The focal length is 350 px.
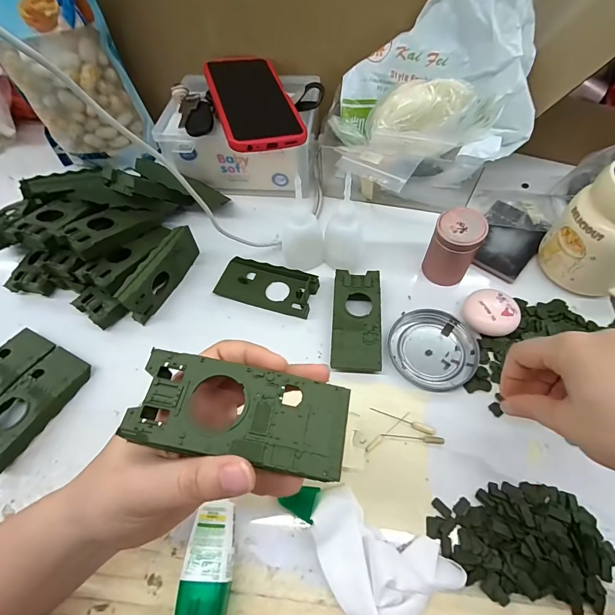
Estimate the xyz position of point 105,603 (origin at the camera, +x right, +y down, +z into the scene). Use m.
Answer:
(-0.140, 0.205, 0.245)

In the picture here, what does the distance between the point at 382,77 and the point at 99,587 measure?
1.759 ft

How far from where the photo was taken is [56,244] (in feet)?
1.199

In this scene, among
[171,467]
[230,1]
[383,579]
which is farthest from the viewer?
[230,1]

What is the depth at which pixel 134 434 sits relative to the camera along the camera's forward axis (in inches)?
6.44

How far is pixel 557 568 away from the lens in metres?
0.231

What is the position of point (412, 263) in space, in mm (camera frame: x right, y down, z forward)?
(115, -48, 385)

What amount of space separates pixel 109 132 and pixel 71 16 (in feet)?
0.389

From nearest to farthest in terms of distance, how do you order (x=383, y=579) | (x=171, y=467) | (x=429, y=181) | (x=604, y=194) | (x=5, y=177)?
(x=171, y=467)
(x=383, y=579)
(x=604, y=194)
(x=429, y=181)
(x=5, y=177)

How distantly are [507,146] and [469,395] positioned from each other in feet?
0.873

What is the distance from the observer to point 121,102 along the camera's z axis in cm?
44.6

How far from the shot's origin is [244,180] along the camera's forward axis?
1.461ft

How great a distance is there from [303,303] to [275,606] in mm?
237

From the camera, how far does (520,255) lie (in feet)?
1.245

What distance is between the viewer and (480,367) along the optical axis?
322 mm

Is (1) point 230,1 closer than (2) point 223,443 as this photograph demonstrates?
No

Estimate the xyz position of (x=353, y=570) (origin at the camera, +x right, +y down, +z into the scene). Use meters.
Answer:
(0.031, 0.179, 0.241)

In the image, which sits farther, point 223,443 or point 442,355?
point 442,355

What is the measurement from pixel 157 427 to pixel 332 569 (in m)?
0.169

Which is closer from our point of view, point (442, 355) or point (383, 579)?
point (383, 579)

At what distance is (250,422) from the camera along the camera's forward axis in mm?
171

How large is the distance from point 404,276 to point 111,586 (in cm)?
35.8

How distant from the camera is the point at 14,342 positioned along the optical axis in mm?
347
